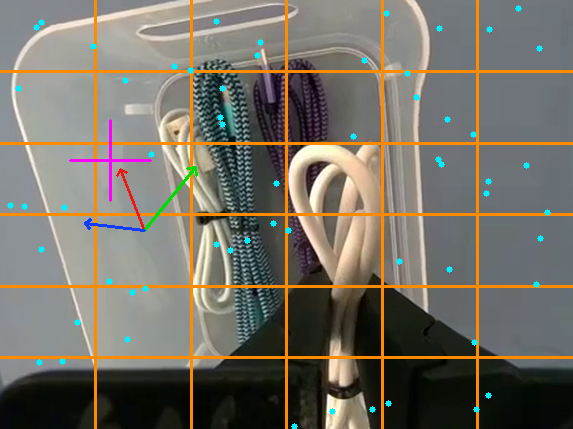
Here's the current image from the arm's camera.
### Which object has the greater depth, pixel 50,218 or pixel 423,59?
pixel 50,218

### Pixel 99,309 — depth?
approximately 25.9 centimeters

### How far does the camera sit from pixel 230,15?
approximately 20.0 centimeters

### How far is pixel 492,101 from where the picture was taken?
approximately 19.1 centimeters

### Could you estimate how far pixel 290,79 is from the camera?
approximately 19.2 centimeters

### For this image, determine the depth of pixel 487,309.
approximately 21.9 centimeters

